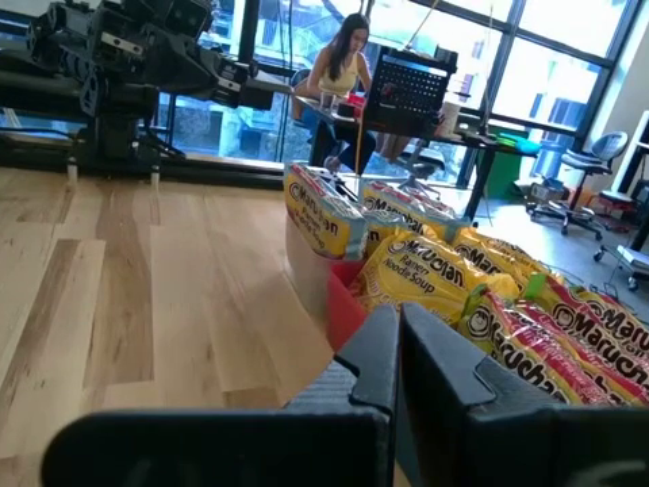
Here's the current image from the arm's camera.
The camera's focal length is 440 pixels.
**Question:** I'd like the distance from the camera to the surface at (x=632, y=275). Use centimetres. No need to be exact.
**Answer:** ~319 cm

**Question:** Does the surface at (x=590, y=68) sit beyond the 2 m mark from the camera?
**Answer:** yes

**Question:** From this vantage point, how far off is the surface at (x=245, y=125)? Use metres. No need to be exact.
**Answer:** ~3.65 m

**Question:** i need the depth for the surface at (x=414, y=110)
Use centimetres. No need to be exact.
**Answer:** ~245 cm

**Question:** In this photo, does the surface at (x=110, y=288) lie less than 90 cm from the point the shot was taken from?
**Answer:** yes

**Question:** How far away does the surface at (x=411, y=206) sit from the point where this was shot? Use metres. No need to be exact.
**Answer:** ~0.46 m

